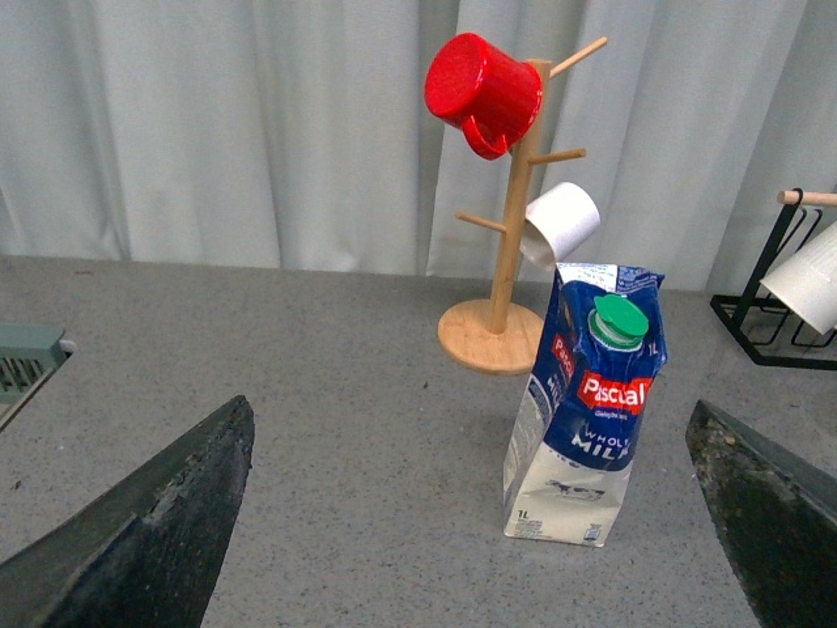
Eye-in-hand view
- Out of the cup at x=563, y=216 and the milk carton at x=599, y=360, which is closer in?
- That would be the milk carton.
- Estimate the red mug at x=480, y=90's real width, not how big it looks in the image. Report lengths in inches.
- I'd say 3.7 in.
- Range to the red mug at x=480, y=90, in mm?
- Approximately 385 mm.
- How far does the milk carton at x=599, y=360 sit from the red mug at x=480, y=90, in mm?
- 222 mm
